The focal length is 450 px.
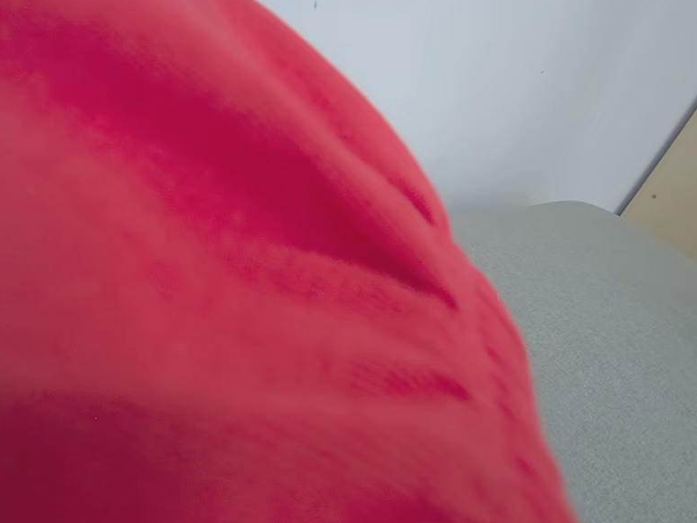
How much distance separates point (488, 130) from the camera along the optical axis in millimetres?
818

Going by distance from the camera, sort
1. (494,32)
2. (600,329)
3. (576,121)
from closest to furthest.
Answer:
(600,329)
(494,32)
(576,121)

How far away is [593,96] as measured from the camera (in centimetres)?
90.1

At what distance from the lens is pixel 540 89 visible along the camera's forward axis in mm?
817

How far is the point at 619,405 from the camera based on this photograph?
1.422 feet

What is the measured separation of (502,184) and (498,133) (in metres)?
0.129

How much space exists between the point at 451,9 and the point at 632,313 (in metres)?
0.451

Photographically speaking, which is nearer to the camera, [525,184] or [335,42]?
[335,42]

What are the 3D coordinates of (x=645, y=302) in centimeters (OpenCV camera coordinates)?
(36.7, 5.2, 59.4)

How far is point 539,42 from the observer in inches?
29.53

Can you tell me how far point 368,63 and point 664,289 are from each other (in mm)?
493

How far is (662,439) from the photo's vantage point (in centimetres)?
41.7

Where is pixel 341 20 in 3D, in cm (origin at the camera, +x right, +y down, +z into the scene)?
(-1.0, -29.2, 56.1)

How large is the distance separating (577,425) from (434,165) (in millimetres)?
512

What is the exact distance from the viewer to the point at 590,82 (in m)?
0.873

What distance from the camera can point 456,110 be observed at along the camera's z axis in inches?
29.67

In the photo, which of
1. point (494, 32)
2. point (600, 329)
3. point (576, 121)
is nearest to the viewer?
point (600, 329)

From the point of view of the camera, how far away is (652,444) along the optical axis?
408 mm

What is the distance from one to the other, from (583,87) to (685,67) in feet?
0.985

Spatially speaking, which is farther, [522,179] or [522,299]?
[522,179]

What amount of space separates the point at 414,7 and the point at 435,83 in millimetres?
122

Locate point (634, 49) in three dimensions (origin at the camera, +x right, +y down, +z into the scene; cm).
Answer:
(51.2, -38.1, 87.5)
